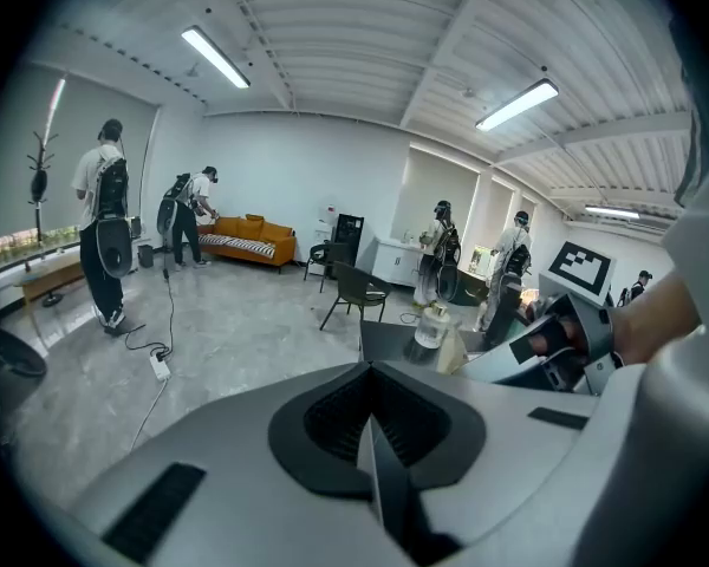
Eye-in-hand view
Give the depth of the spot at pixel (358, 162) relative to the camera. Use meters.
The depth of the spot at pixel (358, 162) is 2.590 meters.
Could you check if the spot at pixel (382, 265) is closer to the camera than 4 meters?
Yes
